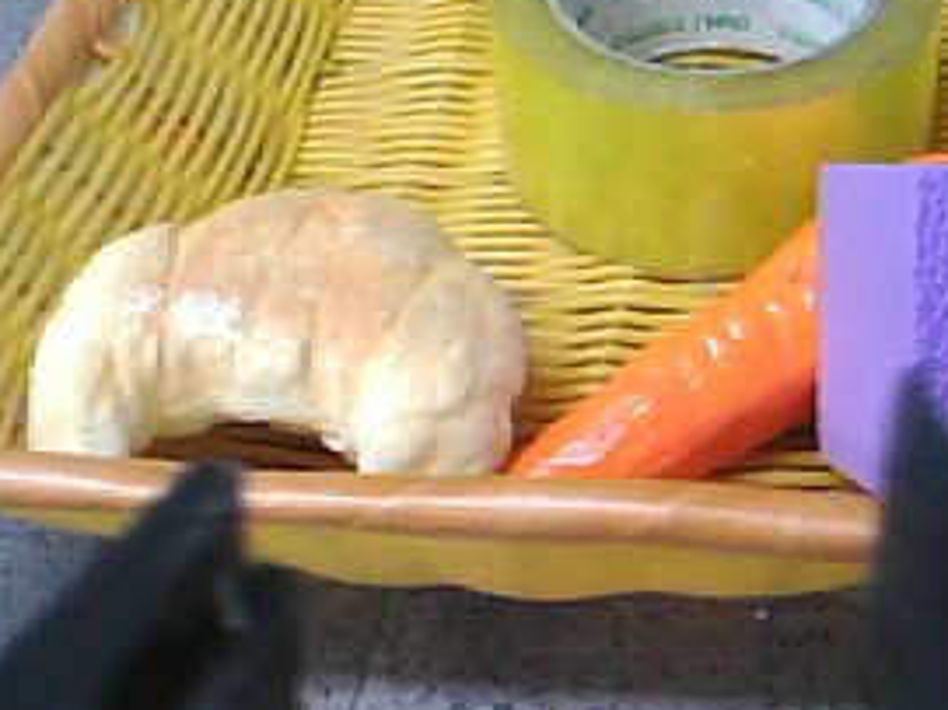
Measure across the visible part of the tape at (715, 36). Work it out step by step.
True span ≈ 10.1 cm
Edges: (498, 91), (934, 54)
Span in the image = √((934 - 498)² + (91 - 54)²) = 438 px
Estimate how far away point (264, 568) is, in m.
0.091
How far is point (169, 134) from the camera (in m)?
0.427
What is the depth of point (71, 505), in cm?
28.8
